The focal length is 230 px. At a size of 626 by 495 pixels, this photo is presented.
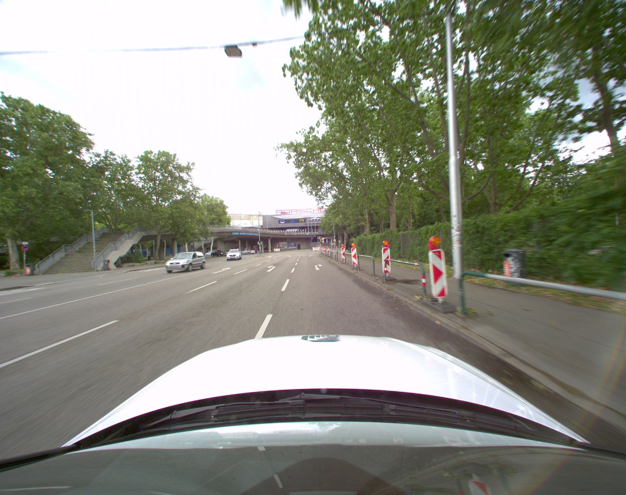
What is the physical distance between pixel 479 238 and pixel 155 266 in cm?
3198

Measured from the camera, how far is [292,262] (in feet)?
81.8

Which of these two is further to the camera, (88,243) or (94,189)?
(88,243)

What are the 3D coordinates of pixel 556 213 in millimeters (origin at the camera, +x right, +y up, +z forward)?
(6391, 852, 6271)

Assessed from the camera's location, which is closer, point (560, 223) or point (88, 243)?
point (560, 223)

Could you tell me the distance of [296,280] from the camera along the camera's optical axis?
35.5 ft

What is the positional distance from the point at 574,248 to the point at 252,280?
10.9 m

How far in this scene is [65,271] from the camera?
2273 cm

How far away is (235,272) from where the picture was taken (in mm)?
15430

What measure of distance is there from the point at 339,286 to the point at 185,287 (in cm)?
640

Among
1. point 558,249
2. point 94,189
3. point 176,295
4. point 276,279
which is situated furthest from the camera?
point 94,189

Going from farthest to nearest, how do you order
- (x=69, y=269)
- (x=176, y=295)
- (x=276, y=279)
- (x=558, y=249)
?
(x=69, y=269)
(x=276, y=279)
(x=176, y=295)
(x=558, y=249)

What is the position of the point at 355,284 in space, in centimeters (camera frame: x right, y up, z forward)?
(152, -151, 940)

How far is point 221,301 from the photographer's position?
267 inches

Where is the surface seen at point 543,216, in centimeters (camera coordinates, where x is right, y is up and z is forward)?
(660, 85, 684)

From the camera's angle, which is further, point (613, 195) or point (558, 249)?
point (558, 249)

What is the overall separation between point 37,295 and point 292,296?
36.9 ft

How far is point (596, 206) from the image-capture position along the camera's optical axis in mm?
5315

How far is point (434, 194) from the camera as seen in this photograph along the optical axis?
13.6m

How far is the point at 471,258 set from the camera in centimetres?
957

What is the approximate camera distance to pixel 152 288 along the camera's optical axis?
969 centimetres

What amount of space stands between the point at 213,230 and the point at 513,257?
5370 cm

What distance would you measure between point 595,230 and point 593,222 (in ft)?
1.09
